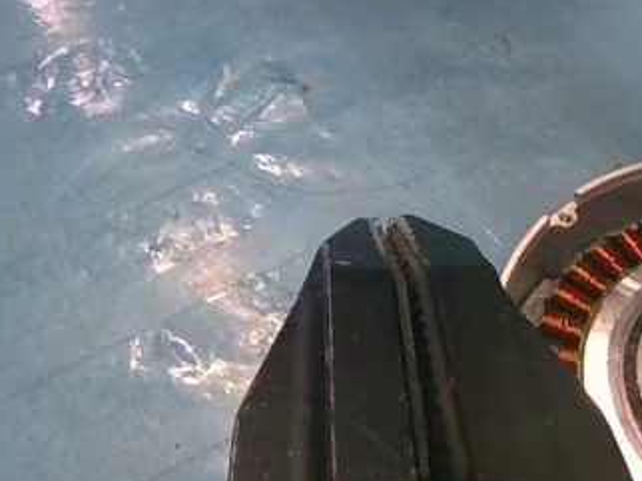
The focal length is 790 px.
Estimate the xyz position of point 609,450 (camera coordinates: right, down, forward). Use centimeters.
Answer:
(2.3, 1.7, 6.6)

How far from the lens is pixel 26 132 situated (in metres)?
0.22

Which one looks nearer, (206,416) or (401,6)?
(206,416)

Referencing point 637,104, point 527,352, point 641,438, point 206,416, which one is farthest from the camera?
point 637,104

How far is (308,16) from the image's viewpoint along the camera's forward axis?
241 mm

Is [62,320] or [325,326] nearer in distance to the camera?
[325,326]

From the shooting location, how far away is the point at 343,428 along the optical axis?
0.07 m

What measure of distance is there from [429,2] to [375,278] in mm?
181

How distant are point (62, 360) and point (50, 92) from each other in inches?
3.46

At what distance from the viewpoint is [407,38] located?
0.23 metres

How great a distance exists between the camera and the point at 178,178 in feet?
0.68

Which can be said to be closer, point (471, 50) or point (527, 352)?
point (527, 352)

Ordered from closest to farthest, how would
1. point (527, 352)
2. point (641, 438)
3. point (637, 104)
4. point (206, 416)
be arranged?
1. point (527, 352)
2. point (641, 438)
3. point (206, 416)
4. point (637, 104)

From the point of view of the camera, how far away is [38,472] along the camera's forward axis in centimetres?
16.8

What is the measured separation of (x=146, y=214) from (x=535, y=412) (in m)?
0.15

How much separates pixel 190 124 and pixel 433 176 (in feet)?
0.23

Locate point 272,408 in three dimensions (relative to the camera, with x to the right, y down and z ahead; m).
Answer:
(-0.004, 0.014, 0.070)

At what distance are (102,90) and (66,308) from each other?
0.07 m

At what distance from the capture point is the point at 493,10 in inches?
9.35

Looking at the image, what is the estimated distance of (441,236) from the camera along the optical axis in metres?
0.09

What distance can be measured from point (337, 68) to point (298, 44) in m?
0.02

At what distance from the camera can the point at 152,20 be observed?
0.24m

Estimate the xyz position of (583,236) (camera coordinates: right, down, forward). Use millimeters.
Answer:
(54, -1, 164)
